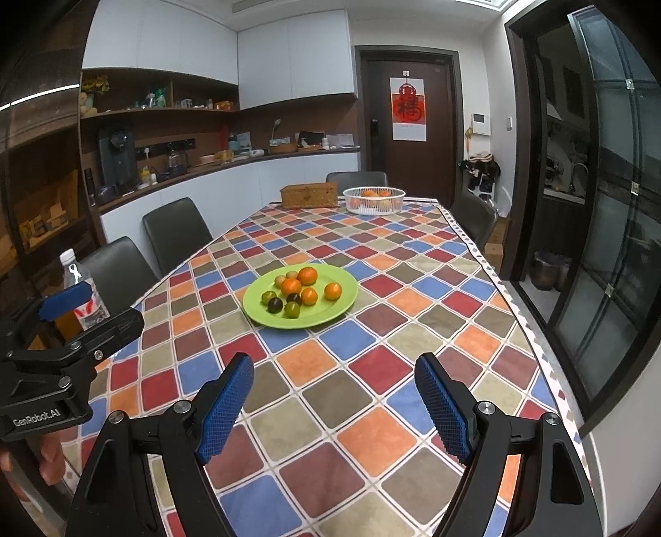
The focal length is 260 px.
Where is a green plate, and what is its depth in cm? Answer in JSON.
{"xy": [317, 314], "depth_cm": 43.4}
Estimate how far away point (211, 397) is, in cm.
8.1
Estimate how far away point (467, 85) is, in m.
1.58
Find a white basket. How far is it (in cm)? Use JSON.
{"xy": [359, 204], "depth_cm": 95.6}
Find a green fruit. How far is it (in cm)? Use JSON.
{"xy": [292, 310], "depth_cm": 43.0}
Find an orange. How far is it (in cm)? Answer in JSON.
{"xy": [308, 274], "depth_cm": 52.1}
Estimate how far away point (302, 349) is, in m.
0.38
